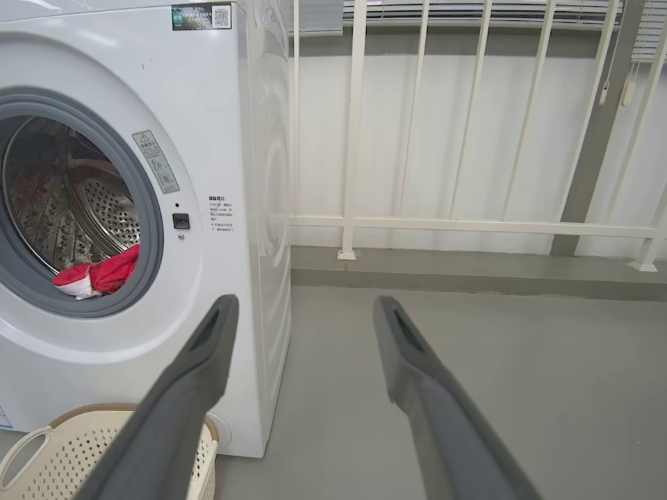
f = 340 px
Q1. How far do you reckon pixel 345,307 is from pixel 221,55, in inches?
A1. Around 36.2 inches.

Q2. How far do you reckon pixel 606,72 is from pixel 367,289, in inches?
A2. Around 43.5 inches.

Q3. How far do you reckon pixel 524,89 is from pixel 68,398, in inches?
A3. Around 64.5 inches.

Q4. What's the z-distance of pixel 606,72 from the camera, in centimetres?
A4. Roughly 127.5 centimetres from the viewpoint.

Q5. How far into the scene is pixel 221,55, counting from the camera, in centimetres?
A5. Somewhere near 37.1 centimetres.

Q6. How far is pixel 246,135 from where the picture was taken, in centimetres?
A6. 41.6 centimetres from the camera.

